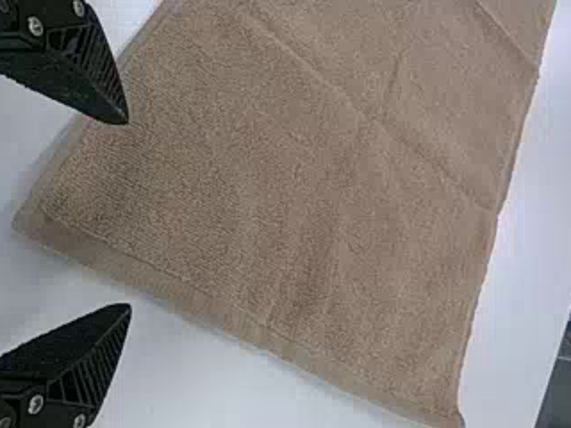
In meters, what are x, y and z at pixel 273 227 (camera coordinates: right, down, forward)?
(-0.008, 0.009, 0.258)

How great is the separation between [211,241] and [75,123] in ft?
0.328

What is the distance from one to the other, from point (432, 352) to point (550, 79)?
0.352 meters

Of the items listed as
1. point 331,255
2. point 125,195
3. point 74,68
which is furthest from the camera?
point 331,255

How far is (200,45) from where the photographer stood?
24.9cm

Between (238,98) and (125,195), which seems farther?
(238,98)

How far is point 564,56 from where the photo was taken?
0.467 meters

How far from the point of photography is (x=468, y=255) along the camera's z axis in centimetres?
34.1

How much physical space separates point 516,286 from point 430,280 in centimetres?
11.2

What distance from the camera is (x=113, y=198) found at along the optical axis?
0.700 feet

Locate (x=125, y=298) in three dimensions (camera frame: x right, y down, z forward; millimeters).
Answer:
(-87, 46, 210)

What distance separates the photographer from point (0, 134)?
0.632 ft

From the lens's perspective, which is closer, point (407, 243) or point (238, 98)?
point (238, 98)

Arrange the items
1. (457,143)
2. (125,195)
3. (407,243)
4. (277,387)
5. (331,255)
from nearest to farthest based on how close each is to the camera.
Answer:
1. (125,195)
2. (277,387)
3. (331,255)
4. (407,243)
5. (457,143)

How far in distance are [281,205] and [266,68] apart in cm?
9.7

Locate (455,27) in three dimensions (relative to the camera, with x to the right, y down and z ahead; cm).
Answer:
(16.6, -18.2, 37.6)

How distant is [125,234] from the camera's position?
0.702 ft

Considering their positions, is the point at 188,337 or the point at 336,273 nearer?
the point at 188,337

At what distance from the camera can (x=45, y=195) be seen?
0.197m

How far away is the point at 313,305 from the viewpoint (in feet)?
0.863

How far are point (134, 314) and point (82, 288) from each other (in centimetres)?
3.0

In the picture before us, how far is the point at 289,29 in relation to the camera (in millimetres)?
283

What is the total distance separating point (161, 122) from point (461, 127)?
10.67 inches
